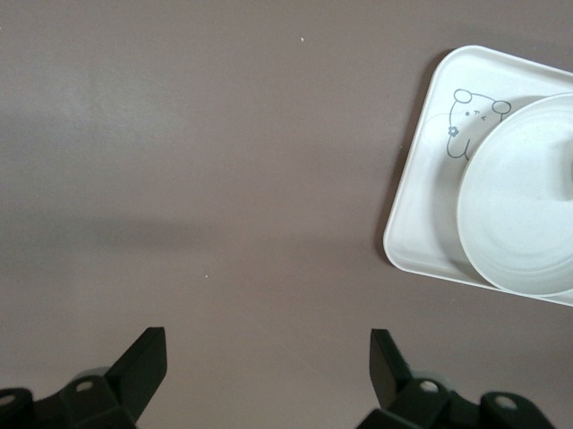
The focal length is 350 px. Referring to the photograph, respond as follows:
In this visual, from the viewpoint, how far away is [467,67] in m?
0.324

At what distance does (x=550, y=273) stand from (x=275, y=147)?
12.77 inches

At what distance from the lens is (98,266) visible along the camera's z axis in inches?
13.64

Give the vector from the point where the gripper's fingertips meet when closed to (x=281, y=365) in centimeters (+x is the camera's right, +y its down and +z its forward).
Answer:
(0.2, 10.2, 22.0)

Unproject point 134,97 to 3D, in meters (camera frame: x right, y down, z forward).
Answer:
(-0.141, -0.110, 0.314)

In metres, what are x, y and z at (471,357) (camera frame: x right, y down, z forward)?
(0.211, 0.162, 0.398)

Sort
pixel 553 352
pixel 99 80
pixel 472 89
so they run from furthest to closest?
pixel 553 352 → pixel 472 89 → pixel 99 80

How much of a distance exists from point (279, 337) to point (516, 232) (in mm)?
274

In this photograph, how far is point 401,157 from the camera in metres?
0.342

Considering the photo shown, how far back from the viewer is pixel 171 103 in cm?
31.7

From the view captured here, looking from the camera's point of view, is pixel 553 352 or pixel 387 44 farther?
pixel 553 352

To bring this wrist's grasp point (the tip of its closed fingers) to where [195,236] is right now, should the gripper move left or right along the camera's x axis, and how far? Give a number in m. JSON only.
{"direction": "left", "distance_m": 0.083}

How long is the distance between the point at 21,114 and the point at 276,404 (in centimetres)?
39.2

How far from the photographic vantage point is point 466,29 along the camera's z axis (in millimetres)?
319

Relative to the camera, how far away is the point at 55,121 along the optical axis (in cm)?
31.4

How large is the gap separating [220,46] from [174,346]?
30.5cm

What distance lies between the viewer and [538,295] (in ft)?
1.207

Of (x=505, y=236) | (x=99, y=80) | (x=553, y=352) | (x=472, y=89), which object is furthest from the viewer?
(x=553, y=352)

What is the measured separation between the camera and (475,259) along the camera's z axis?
361 mm

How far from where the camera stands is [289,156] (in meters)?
0.335

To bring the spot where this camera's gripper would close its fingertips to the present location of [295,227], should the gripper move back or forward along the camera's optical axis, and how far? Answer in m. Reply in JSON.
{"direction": "forward", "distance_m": 0.186}

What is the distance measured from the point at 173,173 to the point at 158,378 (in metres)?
0.224

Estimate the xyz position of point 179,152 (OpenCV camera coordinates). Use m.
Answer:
(-0.104, -0.062, 0.327)

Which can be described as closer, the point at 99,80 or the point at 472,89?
the point at 99,80

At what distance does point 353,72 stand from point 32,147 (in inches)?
11.99

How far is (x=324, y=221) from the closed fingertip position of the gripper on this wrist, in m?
0.201

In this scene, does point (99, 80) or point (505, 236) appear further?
point (505, 236)
